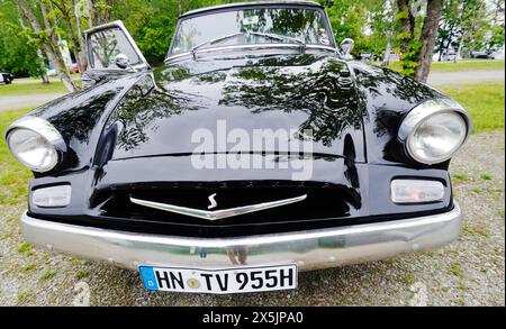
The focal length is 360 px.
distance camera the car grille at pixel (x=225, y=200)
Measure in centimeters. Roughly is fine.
About 132 cm.
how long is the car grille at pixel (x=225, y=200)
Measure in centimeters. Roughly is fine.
My estimate is 97 cm.
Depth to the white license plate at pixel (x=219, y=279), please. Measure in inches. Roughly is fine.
52 in or so.
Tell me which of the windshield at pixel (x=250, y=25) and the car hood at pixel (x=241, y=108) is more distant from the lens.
The windshield.
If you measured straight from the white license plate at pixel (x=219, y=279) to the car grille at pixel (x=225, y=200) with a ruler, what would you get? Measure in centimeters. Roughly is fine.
About 29 cm.
